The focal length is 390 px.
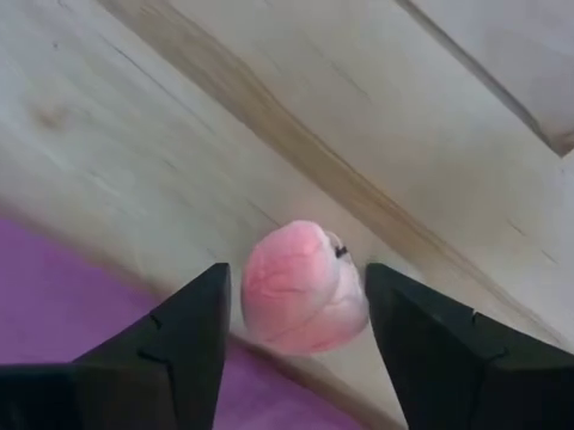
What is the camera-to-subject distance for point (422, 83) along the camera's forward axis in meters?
0.091

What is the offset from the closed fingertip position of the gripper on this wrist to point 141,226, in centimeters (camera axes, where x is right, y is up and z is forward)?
(-4.9, 1.6, 0.2)

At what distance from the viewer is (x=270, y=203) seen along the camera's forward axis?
106mm

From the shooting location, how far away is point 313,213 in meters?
0.105

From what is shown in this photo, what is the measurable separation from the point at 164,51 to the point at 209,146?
2.5 cm

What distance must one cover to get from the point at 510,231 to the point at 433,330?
4.4 centimetres

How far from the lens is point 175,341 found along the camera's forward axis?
0.062m

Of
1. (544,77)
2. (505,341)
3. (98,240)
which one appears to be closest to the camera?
(505,341)

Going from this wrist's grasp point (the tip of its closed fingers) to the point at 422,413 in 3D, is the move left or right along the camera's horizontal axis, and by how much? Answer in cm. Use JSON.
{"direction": "right", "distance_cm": 2.0}

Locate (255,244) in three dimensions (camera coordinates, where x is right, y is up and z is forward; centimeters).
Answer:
(-0.9, -0.8, 11.0)

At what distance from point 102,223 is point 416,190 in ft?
0.291

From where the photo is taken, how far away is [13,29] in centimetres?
9.7

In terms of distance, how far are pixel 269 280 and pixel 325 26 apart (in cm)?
6.0

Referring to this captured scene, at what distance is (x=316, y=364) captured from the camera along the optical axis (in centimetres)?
11.3

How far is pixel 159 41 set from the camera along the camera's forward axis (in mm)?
94

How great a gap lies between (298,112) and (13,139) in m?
0.081

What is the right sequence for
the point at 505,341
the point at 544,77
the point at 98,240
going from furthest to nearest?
the point at 98,240, the point at 544,77, the point at 505,341

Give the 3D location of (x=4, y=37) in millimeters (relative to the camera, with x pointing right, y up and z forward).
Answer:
(-74, 46, 98)

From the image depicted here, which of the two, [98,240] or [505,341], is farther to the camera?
[98,240]

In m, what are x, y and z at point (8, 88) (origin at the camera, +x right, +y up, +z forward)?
(-0.076, 0.034, 0.102)

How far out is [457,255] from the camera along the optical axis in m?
0.105

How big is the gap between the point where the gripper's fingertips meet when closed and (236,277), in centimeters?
2.2

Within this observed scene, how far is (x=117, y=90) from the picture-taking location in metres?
0.100

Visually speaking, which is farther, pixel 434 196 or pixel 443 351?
pixel 434 196

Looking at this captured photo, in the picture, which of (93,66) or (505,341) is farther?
(93,66)

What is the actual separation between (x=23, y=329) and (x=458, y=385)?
0.125 meters

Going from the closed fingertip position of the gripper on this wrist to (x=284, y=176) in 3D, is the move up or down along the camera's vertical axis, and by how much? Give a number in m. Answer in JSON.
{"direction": "up", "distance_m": 0.029}
